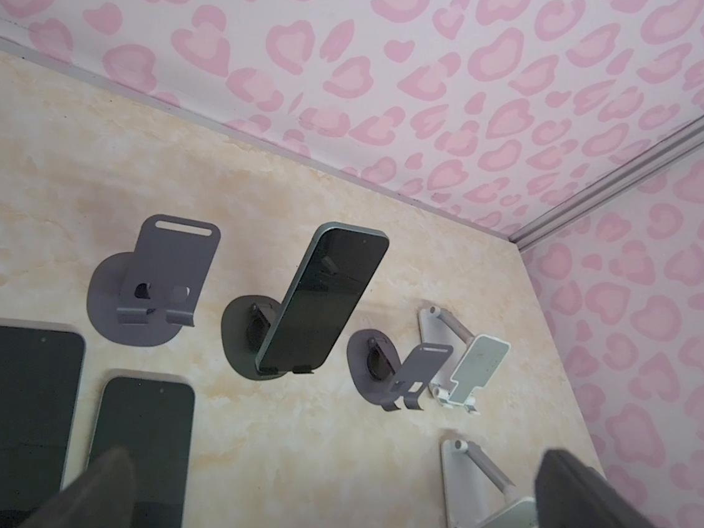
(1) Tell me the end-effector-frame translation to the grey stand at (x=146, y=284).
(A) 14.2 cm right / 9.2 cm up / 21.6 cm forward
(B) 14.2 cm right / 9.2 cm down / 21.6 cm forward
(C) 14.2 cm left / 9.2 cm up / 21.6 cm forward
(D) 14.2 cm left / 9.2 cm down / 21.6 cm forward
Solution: (D)
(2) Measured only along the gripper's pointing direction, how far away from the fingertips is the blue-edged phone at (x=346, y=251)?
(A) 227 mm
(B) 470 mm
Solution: (A)
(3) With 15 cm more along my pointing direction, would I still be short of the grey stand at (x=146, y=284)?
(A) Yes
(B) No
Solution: (A)
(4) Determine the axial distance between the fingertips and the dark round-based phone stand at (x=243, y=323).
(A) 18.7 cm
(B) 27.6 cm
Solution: (B)
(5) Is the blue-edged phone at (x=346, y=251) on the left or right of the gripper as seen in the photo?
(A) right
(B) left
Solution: (A)
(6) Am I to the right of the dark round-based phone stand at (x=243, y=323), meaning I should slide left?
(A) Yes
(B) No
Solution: (A)
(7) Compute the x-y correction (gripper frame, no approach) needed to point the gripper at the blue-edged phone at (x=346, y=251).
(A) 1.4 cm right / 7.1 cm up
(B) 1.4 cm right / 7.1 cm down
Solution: (B)
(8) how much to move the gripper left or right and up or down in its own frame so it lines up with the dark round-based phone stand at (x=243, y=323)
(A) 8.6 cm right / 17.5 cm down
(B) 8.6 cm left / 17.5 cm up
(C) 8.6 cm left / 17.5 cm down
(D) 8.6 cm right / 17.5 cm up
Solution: (C)
